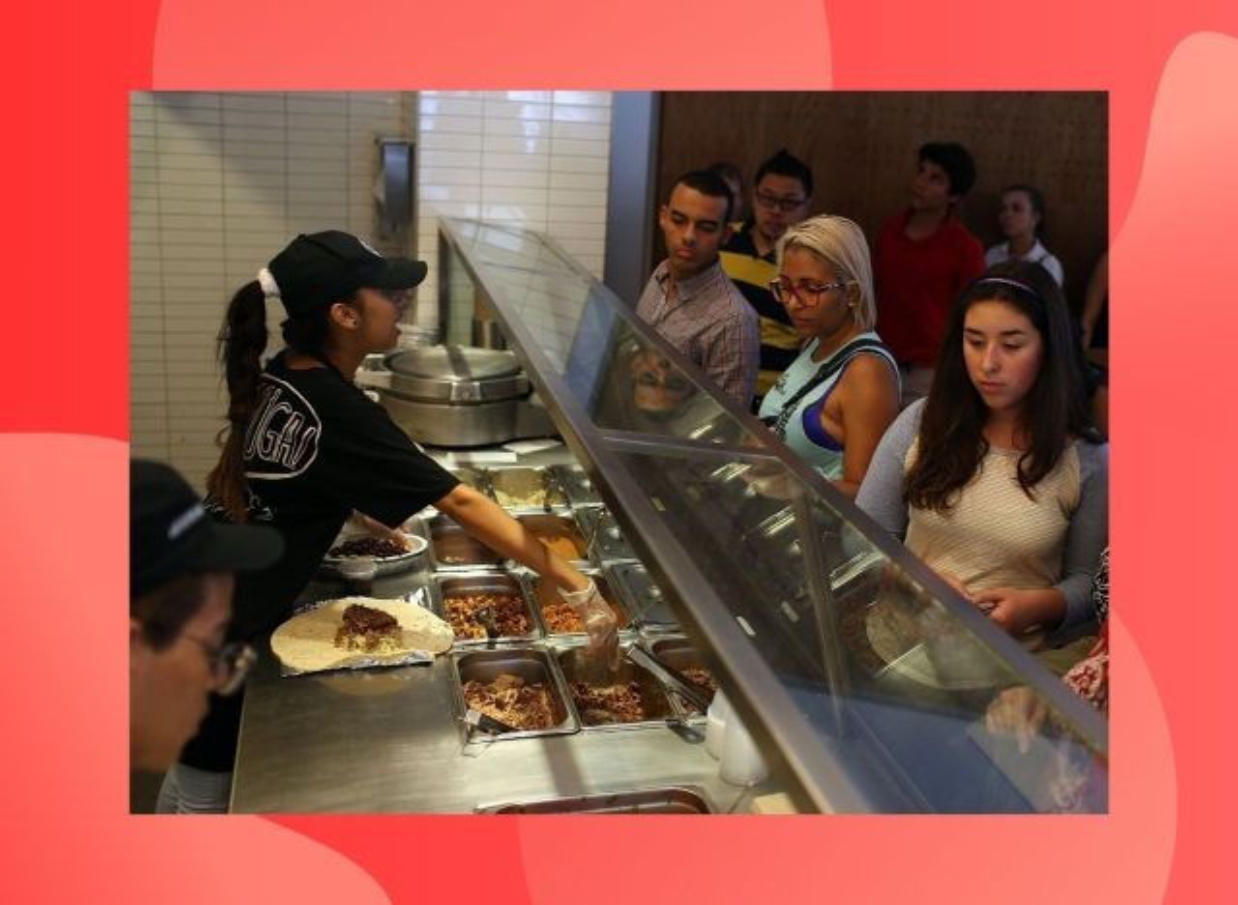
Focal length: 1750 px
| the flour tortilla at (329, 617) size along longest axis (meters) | 0.33 |
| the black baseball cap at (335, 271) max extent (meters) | 0.25 |
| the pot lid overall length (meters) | 0.34 |
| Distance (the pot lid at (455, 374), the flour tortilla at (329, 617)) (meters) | 1.14 |
